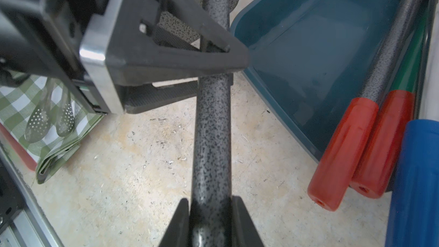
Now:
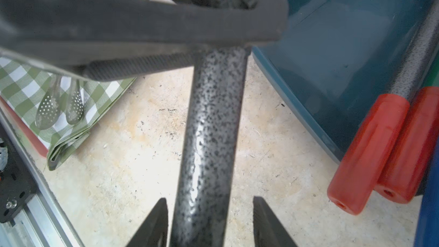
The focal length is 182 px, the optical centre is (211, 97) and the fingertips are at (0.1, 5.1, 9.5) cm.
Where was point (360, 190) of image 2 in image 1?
[336, 187]
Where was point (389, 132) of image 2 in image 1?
[361, 133]
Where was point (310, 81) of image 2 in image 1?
[293, 88]
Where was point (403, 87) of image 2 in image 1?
[372, 91]
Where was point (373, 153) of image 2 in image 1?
[346, 152]
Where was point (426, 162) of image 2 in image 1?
[394, 158]
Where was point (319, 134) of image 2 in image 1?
[301, 137]
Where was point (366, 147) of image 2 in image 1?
[340, 147]
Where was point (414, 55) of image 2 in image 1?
[381, 62]
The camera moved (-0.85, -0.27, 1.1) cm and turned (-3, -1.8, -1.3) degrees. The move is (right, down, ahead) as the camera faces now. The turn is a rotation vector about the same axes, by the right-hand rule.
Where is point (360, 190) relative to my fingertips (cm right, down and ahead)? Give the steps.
Match in image 1: (336, 187)
Lens distortion: small
With the camera's turn undone = (336, 187) rotated by (3, 1.8, 1.3) degrees = (339, 180)
Parallax in x = 339 - 360 = -21 px
Pixels from centre = 339 - 211 = 128 px
Depth = (focal length × move right - pixels from centre × move ahead) / parallax = (182 × (-0.85) - 128 × 1.1) / (-21) = (-154.7 - 140.8) / (-21) = -295.5 / (-21) = 14.1 cm
Right of the camera ≈ 11.6 cm
Down from the camera ≈ 6.8 cm
Offset = (right, down, depth) - fingertips = (11.6, 6.8, 14.1) - (0.1, 5.1, 9.5) = (11.5, 1.7, 4.6) cm
Between the fingers? no
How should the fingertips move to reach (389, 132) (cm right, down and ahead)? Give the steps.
Match in image 1: (361, 133)
Lens distortion: small
With the camera's turn undone = (361, 133) rotated by (3, 1.8, 1.3) degrees = (369, 128)
Parallax in x = 369 - 389 = -20 px
Pixels from centre = 369 - 211 = 158 px
Depth = (focal length × move right - pixels from centre × move ahead) / parallax = (182 × (-0.85) - 158 × 1.1) / (-20) = (-154.7 - 173.8) / (-20) = -328.5 / (-20) = 16.4 cm
Right of the camera ≈ 16.1 cm
Down from the camera ≈ 3.0 cm
Offset = (right, down, depth) - fingertips = (16.1, 3.0, 16.4) - (0.1, 5.1, 9.5) = (16.0, -2.1, 6.9) cm
Between the fingers? no
